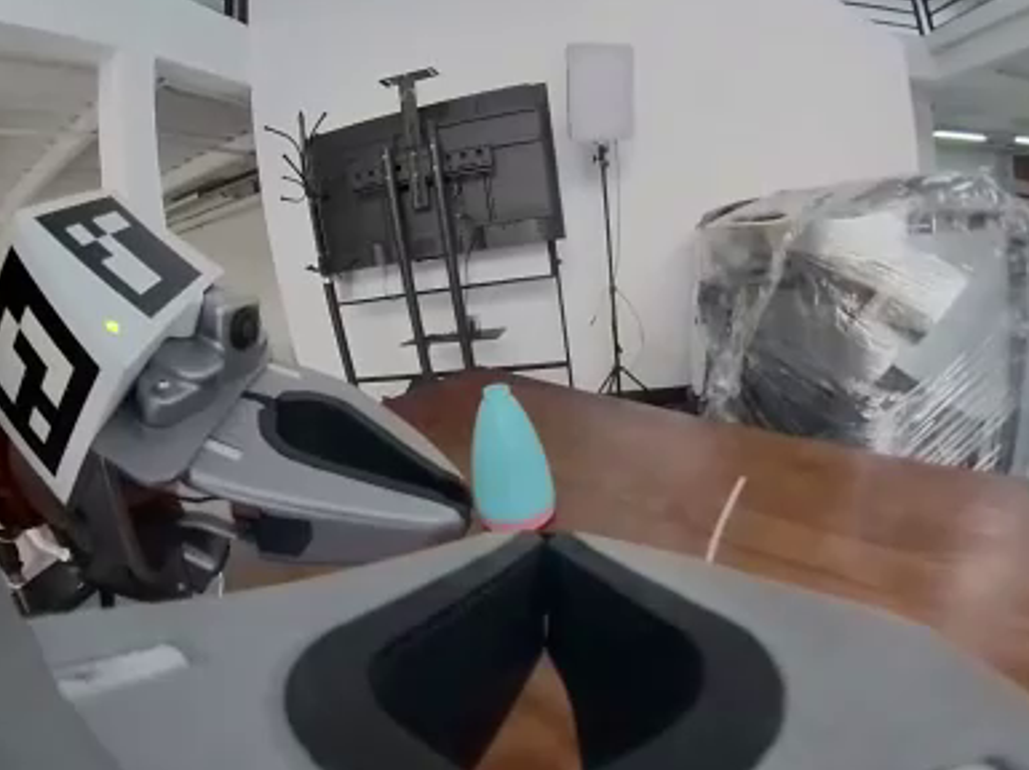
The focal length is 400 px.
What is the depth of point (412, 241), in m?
1.65
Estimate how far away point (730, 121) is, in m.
1.65
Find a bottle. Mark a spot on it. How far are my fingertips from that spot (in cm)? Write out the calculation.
Where the fingertips would meet: at (525, 517), depth: about 10.7 cm
Bottle: at (514, 461), depth: about 36.8 cm
Ahead = object depth - fingertip depth = 36.8 - 10.7 = 26.1 cm
Right of the fingertips: about -2.7 cm
Down from the fingertips: about 7.2 cm
Total distance = sqrt(ahead^2 + right^2 + down^2) = sqrt(26.1^2 + (-2.7)^2 + 7.2^2) = 27.2 cm
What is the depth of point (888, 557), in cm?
25.3
